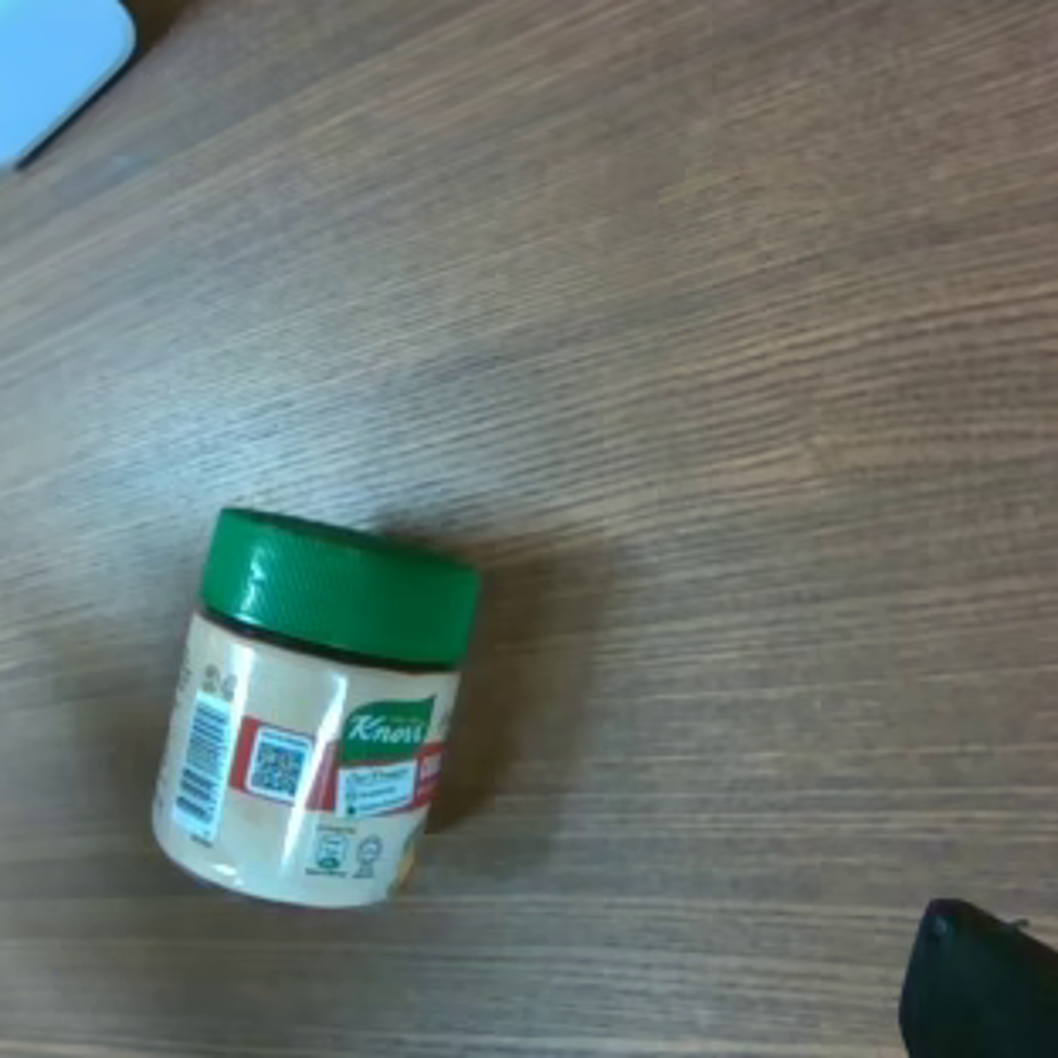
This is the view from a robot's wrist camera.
> Give the depth of the round green lid relative to the camera. In cm, please. Number only.
23.9
> How wide should I open the fingers to get around the round green lid? In cm, please. Number only.
2.5
> How long is the round green lid at its longest point? In cm, please. Number only.
6.2
